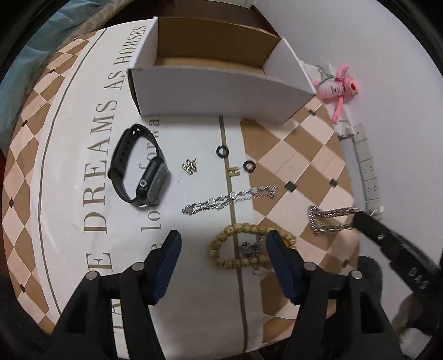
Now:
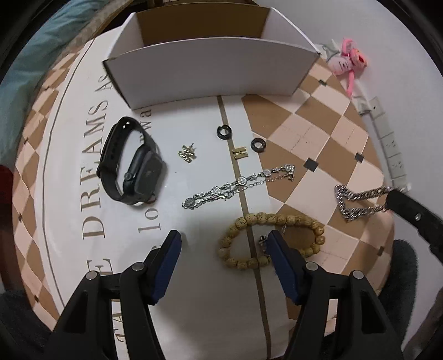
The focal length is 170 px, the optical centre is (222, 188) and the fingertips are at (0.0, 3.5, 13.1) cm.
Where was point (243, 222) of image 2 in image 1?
[232, 230]
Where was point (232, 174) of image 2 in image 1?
[225, 189]
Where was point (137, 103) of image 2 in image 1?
[148, 112]
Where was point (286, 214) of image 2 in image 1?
[266, 226]
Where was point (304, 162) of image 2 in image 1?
[284, 184]
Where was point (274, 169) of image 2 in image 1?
[260, 187]
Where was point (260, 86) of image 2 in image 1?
[257, 114]
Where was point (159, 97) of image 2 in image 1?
[169, 110]
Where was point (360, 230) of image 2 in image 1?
[327, 244]
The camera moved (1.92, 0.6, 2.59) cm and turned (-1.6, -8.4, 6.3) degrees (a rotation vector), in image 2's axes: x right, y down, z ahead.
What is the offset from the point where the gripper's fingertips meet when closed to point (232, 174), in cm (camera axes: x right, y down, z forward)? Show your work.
Match in image 1: (225, 189)
Lens distortion: small
With the camera's turn undone = (225, 189) rotated by (1.6, 8.4, -6.3) degrees = (250, 183)
Shift in x = 250 - 232 = 18 px
Pixels from centre = 250 - 222 = 28 px
Depth = (focal length * move right - pixels from centre * move ahead) / shift = (170 * 1.92 - 28 * 2.59) / 18 = (326.4 - 72.52) / 18 = 253.88 / 18 = 14.1 cm
Right of the camera = (x - centre x) * depth / focal length = (232 - 222) * 14.1 / 170 = 0.8 cm
Down from the camera = (y - centre y) * depth / focal length = (174 - 188) * 14.1 / 170 = -1.2 cm
Offset = (right, down, depth) - fingertips = (0.8, -1.2, 14.1) - (0.0, 3.5, 13.1) = (0.8, -4.7, 1.0) cm
Between the fingers? no
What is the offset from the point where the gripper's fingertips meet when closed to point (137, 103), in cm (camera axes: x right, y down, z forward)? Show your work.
Match in image 1: (148, 112)
Lens distortion: too large to triangulate
Estimated depth ≈ 13.6 cm
Right of the camera ≈ -8.4 cm
Down from the camera ≈ -8.3 cm
Offset = (right, down, depth) - fingertips = (-8.4, -8.3, 13.6) - (0.0, 3.5, 13.1) = (-8.4, -11.8, 0.5) cm
Between the fingers? no
